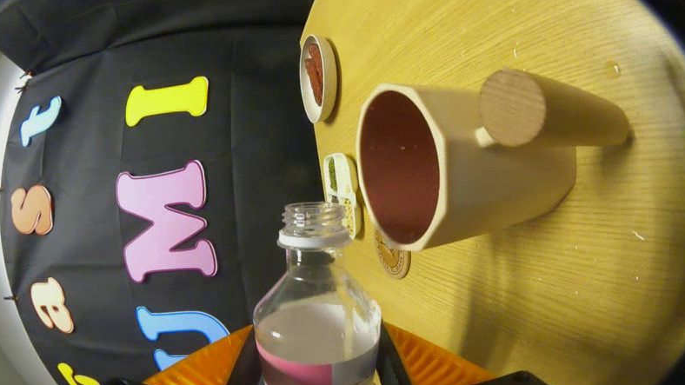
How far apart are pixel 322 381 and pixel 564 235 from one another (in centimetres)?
16.4

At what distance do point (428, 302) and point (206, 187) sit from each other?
2.109ft

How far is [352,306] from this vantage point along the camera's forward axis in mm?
111

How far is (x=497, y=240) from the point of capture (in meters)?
0.196

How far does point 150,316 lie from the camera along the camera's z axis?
0.603 metres

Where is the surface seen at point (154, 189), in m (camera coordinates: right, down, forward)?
(-0.523, -0.021, 0.672)

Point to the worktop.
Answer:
[542, 1]

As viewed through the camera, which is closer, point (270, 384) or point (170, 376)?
point (170, 376)

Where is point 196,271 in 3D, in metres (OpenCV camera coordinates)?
(-0.389, 0.239, 0.664)

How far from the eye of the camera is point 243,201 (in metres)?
0.726

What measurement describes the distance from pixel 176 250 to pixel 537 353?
2.597 feet

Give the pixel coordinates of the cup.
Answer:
[454,165]

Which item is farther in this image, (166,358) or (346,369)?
(166,358)

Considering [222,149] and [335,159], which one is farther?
[222,149]

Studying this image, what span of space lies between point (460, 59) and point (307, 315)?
0.237 metres

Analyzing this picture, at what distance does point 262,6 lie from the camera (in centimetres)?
76.2

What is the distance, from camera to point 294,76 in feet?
2.735

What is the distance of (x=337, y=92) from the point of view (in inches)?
20.13

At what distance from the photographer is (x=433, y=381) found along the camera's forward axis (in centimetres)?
7.8
